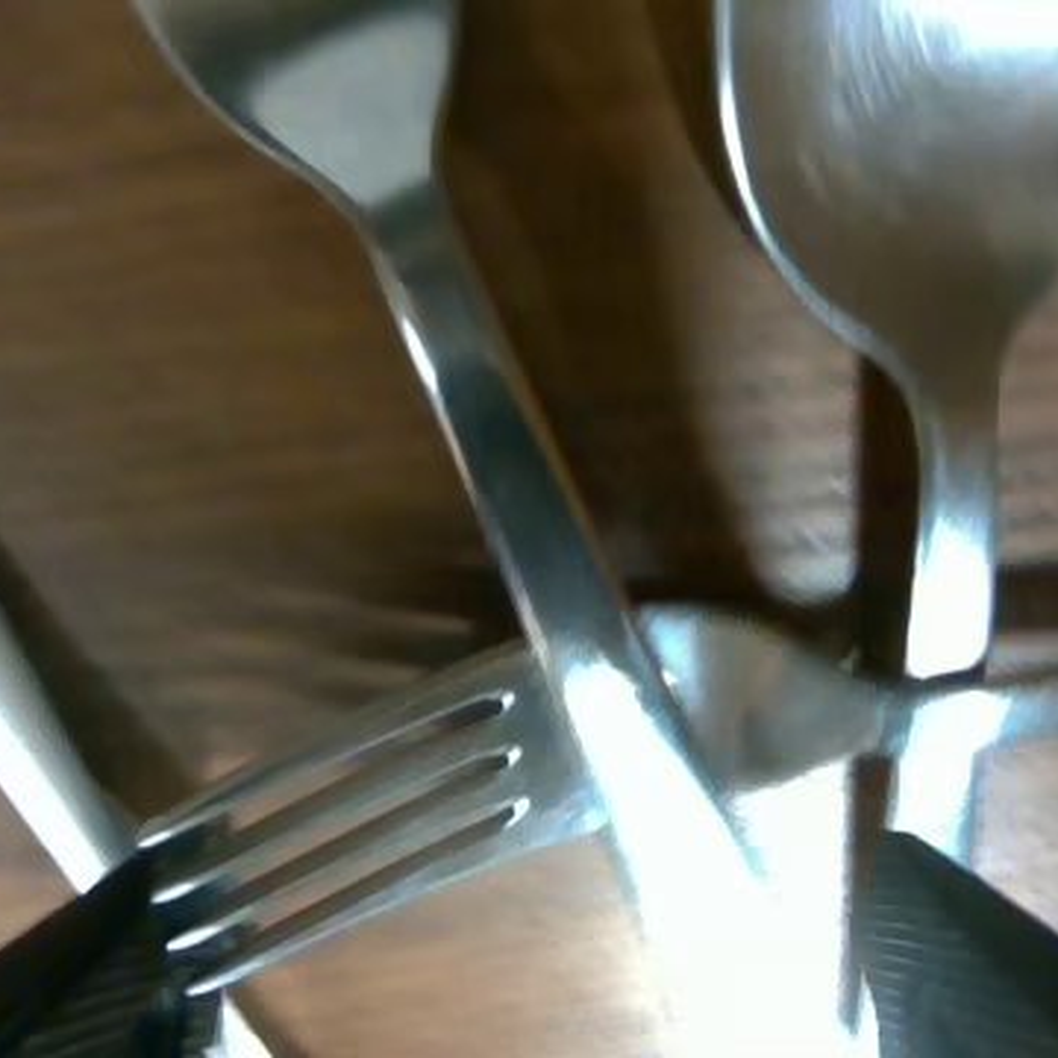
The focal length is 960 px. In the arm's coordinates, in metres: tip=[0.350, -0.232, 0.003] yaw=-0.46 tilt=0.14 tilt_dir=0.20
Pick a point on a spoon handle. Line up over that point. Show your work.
Spoon handle: at (501, 468)
Where the gripper would land: (531, 844)
Offset right in the picture ≈ -0.003 m
Offset up in the picture ≈ 0.041 m
Picture right, in the arm's axes = (cos(yaw), sin(yaw)) = (cos(-0.46), sin(-0.46)) = (0.896, -0.444)
Picture up, in the arm's axes = (-sin(yaw), cos(yaw)) = (0.444, 0.896)
Move = offset right · picture right + offset up · picture up = -0.003 · (0.896, -0.444) + 0.041 · (0.444, 0.896) = (0.016, 0.038) m
New position = tip + move = (0.350, -0.232) + (0.016, 0.038) = (0.366, -0.194) m
Distance to move = √(0.016² + 0.038²) = 0.041 m
Lined up before moving (within 0.02 m)? 0.041 ≥ 0.02, so no
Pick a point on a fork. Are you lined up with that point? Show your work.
Fork: at (354, 809)
Where the gripper would land: (531, 844)
Offset right in the picture ≈ -0.018 m
Offset up in the picture ≈ 0.005 m
Picture right, in the arm's axes = (cos(yaw), sin(yaw)) = (cos(-0.46), sin(-0.46)) = (0.896, -0.444)
Picture up, in the arm's axes = (-sin(yaw), cos(yaw)) = (0.444, 0.896)
Move = offset right · picture right + offset up · picture up = -0.018 · (0.896, -0.444) + 0.005 · (0.444, 0.896) = (-0.014, 0.012) m
New position = tip + move = (0.350, -0.232) + (-0.014, 0.012) = (0.336, -0.220) m
Distance to move = √((-0.014)² + 0.012²) = 0.018 m
Lined up (within 0.02 m)? 0.018 < 0.02, so yes
